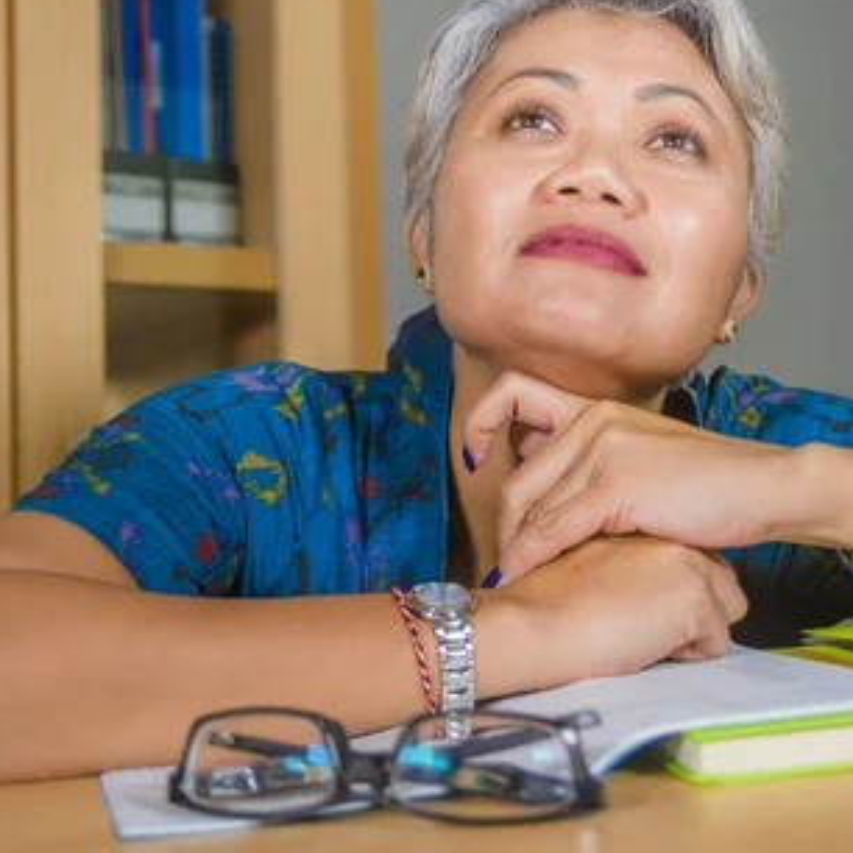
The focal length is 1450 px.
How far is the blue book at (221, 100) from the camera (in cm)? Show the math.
Opposite edges: (219, 17), (223, 165)
Real size ≈ 16.5 cm
Apparent size = √((223 − 219)² + (165 − 17)²) = 148 px
Distance from the camera = focal length × real size ÷ apparent size = 1450 × 16.5 ÷ 148 = 161.7 cm
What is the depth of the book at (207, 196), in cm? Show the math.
Opposite edges: (202, 161), (202, 243)
Real size ≈ 9.0 cm
Apparent size = 243 − 161 = 82 px
Distance from the camera = focal length × real size ÷ apparent size = 1450 × 9.0 ÷ 82 = 159.1 cm
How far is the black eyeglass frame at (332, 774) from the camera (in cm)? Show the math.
Opposite edges: (169, 785), (601, 785)
Real size ≈ 16.7 cm
Apparent size = 601 − 169 = 432 px
Distance from the camera = focal length × real size ÷ apparent size = 1450 × 16.7 ÷ 432 = 56.1 cm
